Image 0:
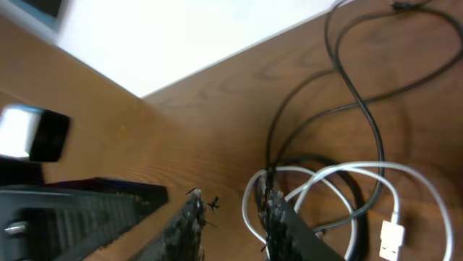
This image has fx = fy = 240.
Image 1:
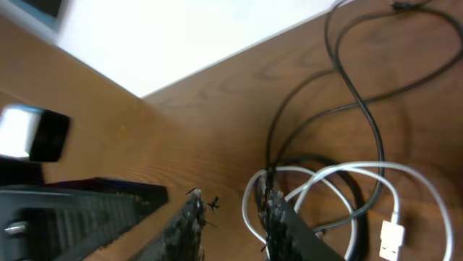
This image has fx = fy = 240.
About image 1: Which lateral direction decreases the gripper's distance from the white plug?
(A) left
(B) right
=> B
